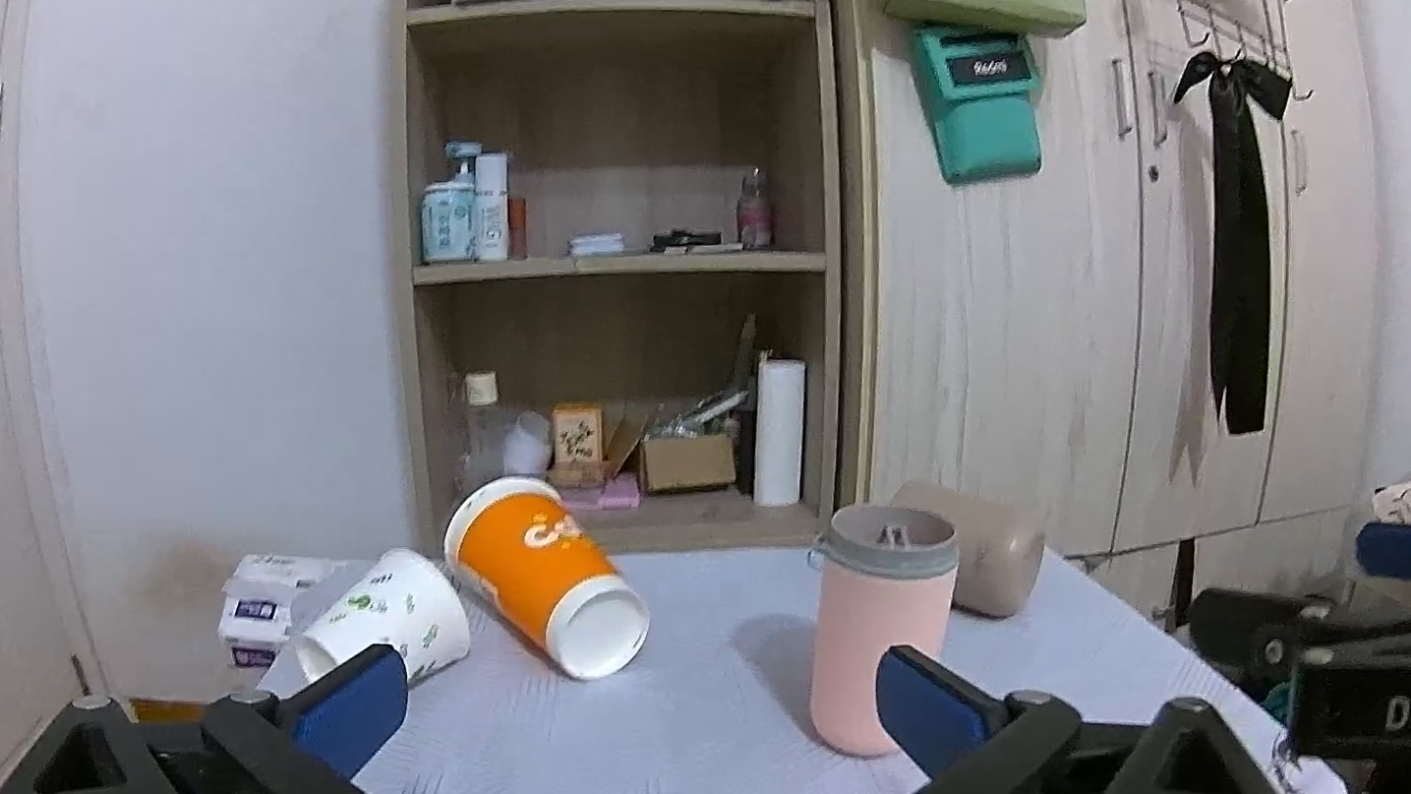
Edge to edge, the orange paper cup spans 7 centimetres.
The orange paper cup has a depth from the camera of 41 centimetres.
Seen from the camera, the tissue pack lies at a depth of 93 centimetres.
The depth of the white-clothed table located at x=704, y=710 is 38 centimetres.
